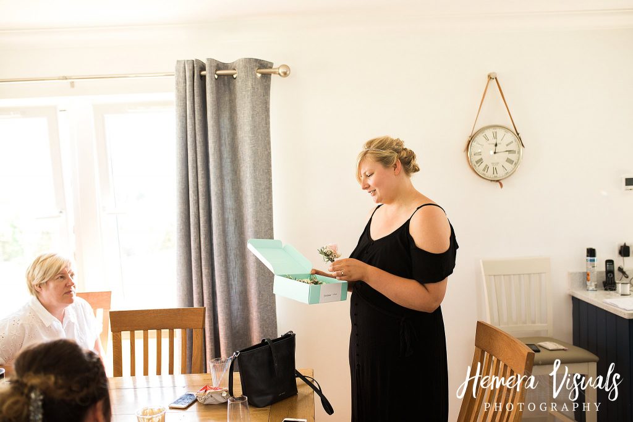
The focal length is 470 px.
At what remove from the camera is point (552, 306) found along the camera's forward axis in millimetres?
2842

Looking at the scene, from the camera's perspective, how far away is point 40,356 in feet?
2.77

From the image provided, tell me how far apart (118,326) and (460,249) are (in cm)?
191

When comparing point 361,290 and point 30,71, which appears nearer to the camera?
point 361,290

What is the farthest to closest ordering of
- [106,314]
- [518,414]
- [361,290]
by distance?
[106,314], [361,290], [518,414]

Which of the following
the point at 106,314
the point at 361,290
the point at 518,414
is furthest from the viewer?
the point at 106,314

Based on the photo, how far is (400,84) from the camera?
2.77m

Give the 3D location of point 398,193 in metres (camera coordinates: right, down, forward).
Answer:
(0.31, -0.07, 1.79)

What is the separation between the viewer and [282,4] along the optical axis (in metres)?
2.50

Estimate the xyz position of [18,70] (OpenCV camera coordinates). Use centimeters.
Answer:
(-175, -83, 275)

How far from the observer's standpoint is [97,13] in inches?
98.9

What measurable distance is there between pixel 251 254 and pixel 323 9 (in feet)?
4.65

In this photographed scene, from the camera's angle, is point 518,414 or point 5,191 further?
point 5,191

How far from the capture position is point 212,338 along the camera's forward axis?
261cm

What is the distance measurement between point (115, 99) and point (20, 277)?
1.25 metres

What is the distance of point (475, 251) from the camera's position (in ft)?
9.20

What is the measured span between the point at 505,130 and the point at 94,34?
2450mm

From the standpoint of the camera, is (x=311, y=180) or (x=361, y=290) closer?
(x=361, y=290)

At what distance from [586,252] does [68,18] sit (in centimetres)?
323

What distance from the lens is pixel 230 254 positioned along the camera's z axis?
8.73 feet

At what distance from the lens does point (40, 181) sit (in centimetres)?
289

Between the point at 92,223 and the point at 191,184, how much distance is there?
77cm

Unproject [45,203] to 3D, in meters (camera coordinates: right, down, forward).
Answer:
(-1.68, -0.05, 2.90)
